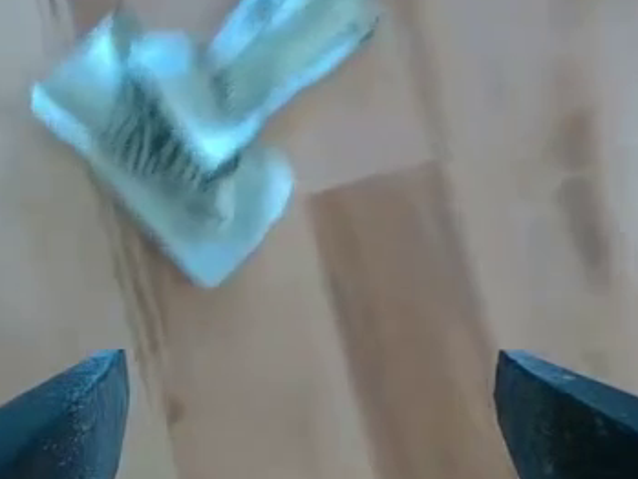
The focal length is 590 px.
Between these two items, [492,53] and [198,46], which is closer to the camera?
[198,46]

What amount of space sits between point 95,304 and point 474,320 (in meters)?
0.102

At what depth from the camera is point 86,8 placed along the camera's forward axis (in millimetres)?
139

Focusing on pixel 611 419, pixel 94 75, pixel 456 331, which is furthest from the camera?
pixel 456 331

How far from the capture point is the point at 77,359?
0.138 meters

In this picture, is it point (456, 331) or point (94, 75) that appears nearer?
point (94, 75)

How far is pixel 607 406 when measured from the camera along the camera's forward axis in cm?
8.4

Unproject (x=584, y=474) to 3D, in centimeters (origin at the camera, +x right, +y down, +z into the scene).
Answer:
(3.7, 3.3, 8.4)

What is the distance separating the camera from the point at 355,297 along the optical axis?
6.23 inches

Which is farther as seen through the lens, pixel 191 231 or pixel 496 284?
pixel 496 284

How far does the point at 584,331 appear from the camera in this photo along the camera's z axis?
0.589 feet

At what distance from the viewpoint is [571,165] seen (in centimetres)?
17.8

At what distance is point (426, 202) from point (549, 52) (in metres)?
0.057

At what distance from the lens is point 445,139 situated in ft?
0.546

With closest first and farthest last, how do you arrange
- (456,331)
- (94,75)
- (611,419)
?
(611,419), (94,75), (456,331)

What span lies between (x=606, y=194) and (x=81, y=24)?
151mm

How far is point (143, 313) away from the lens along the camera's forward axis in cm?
14.2

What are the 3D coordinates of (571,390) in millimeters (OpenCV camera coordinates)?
(37, 22, 90)

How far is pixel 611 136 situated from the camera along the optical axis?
182 millimetres

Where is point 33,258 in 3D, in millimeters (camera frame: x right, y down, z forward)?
(-68, 4, 135)

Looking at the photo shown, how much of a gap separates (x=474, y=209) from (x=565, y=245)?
0.102 feet

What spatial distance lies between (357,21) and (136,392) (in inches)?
4.33

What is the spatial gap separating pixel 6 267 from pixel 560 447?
120mm
